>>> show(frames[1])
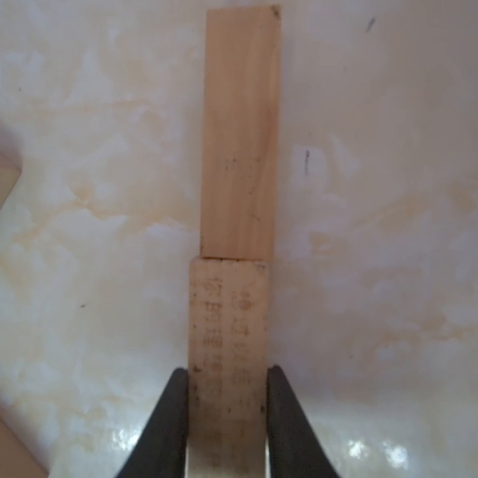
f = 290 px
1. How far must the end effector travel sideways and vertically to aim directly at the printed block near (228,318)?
For the TCP to aim directly at the printed block near (228,318), the required in-plane correction is 0.0 in to the right and 0.9 in up.
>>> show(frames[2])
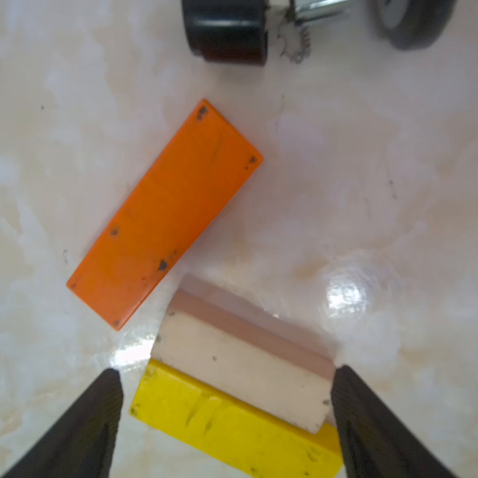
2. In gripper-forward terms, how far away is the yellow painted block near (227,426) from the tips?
The approach-axis offset between the TCP and the yellow painted block near (227,426) is 0.4 in.
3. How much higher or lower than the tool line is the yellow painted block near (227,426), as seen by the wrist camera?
The vertical component of the yellow painted block near (227,426)'s offset from the gripper axis, in the wrist image, is 1.5 in down.
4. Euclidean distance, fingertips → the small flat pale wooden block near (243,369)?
The straight-line distance between the gripper tips and the small flat pale wooden block near (243,369) is 1.0 in.
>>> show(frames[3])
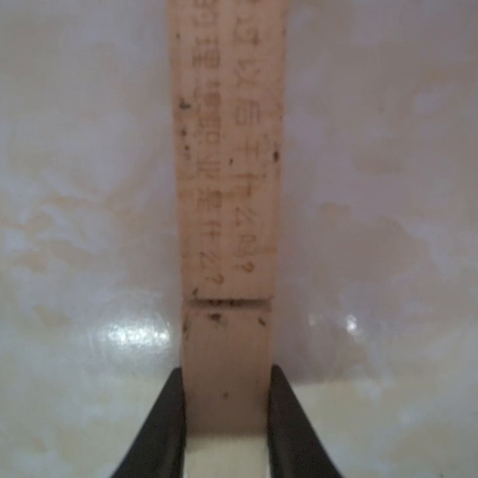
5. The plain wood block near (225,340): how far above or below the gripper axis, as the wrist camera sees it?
In the gripper frame, the vertical correction needed to align with the plain wood block near (225,340) is 1.0 in up.
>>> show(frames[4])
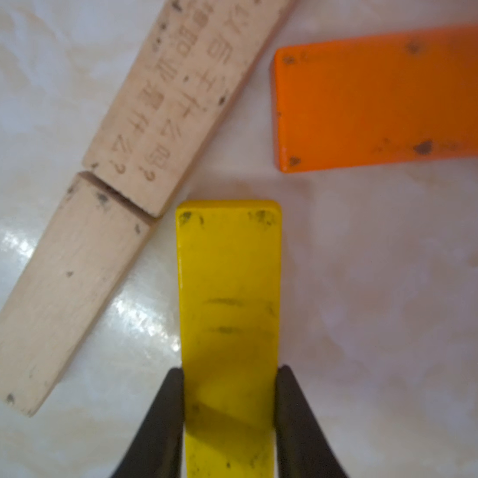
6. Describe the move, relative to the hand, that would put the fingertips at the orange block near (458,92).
I can touch the orange block near (458,92) with my fingertips by moving 2.3 in to the right, 3.2 in up and 0.6 in forward.
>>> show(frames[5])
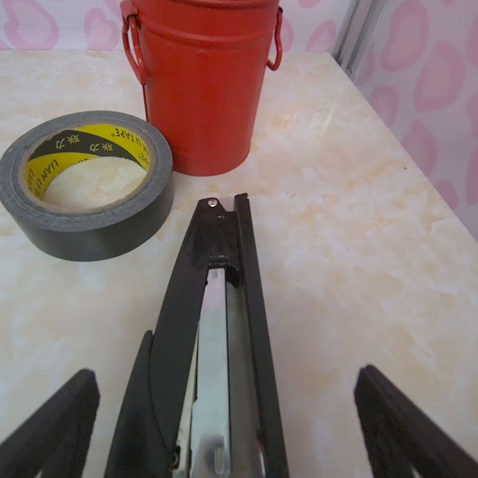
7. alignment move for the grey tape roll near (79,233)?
Lining the jaws up with the grey tape roll near (79,233) requires a translation of 3.1 in to the left and 0.3 in up.
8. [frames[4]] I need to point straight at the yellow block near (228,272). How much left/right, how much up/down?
The gripper is lined up with the yellow block near (228,272) once it moves 0.0 in to the right and 1.6 in up.
